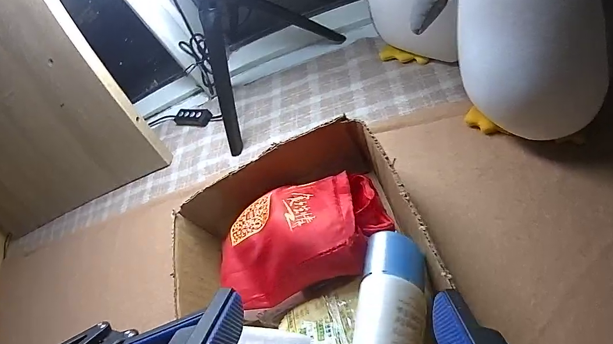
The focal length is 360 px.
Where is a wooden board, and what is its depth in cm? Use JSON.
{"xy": [55, 124], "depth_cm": 37.0}
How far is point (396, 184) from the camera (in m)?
0.22
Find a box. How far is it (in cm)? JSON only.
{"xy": [339, 146], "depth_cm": 27.4}
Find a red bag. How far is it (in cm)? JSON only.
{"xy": [304, 235], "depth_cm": 21.4}
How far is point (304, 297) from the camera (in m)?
0.24
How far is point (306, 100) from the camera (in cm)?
38.8
